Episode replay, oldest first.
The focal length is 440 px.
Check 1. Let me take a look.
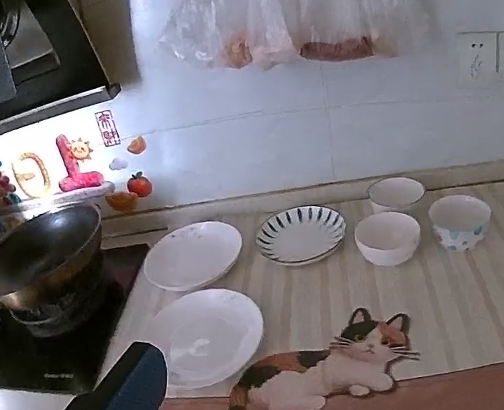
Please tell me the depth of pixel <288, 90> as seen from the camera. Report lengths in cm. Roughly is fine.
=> 83 cm
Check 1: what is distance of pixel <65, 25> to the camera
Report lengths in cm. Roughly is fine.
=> 67 cm
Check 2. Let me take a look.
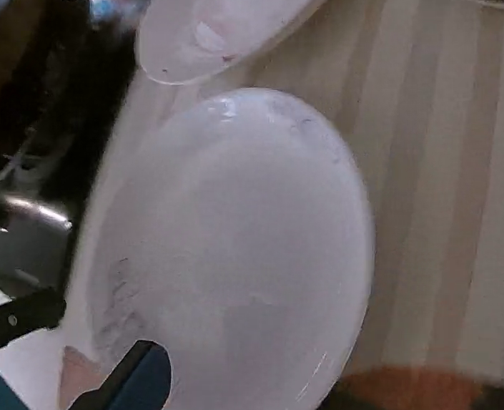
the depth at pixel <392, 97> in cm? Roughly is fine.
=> 23 cm
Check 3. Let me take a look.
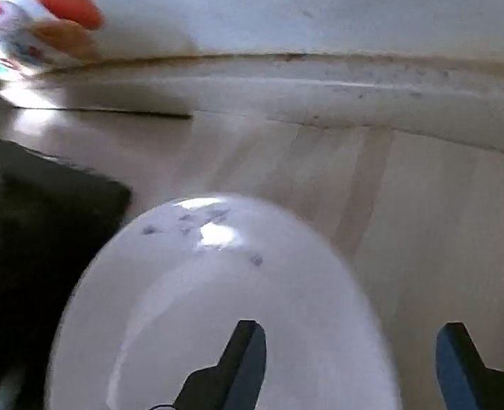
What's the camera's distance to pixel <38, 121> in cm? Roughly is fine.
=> 48 cm
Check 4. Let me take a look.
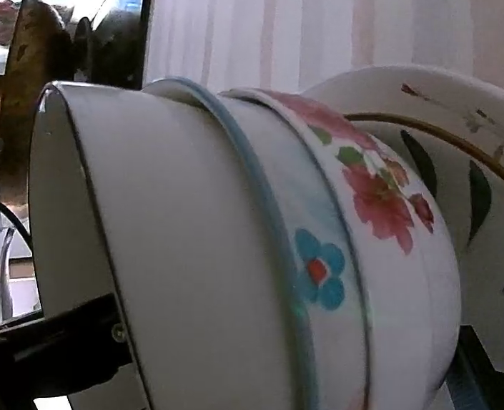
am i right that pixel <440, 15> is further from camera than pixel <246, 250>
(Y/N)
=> Y
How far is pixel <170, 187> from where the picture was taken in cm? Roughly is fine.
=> 8 cm
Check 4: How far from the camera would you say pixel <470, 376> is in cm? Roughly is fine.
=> 9 cm
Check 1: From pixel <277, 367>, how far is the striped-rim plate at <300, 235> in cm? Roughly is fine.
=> 32 cm
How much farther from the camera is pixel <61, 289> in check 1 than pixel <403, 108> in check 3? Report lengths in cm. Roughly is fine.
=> 54 cm
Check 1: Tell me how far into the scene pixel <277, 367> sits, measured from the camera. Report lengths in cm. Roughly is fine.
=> 61 cm
